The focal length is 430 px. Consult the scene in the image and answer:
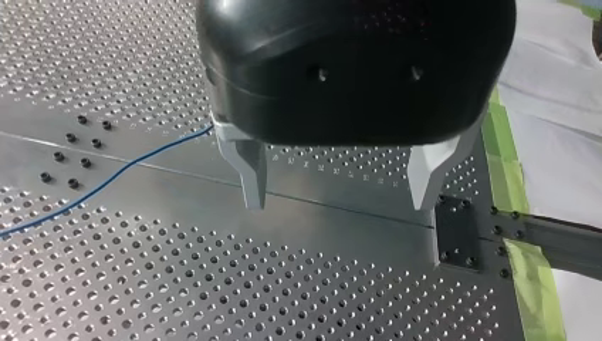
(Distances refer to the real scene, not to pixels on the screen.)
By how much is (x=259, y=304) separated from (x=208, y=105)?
284 mm

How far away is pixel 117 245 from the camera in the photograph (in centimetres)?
44.0

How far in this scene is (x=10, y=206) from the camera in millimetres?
442

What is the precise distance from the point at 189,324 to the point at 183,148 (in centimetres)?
21.7

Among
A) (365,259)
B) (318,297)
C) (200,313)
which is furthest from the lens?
(365,259)

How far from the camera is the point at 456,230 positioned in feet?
1.736

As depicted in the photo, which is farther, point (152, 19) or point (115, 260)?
point (152, 19)

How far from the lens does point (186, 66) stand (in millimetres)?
616

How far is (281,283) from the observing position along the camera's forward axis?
1.473 feet

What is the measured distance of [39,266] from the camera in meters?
0.418

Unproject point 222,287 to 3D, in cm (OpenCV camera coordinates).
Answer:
(-8.4, 10.4, 43.4)

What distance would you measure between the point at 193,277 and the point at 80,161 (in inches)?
7.54

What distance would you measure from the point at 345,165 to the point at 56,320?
14.09 inches

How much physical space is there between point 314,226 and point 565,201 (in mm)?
368

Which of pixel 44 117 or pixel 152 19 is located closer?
pixel 44 117

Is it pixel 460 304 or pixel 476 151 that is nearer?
pixel 460 304

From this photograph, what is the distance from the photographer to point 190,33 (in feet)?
2.166

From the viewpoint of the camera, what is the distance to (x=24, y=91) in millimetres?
533

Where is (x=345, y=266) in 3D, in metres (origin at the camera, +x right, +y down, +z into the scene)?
(0.044, 0.091, 0.476)

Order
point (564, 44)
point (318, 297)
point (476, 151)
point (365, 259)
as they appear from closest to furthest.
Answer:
point (318, 297)
point (365, 259)
point (476, 151)
point (564, 44)

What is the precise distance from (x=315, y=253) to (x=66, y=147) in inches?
12.23

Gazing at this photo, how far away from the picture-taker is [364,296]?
1.507ft

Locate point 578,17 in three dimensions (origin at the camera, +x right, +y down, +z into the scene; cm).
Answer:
(60.9, -37.1, 96.3)
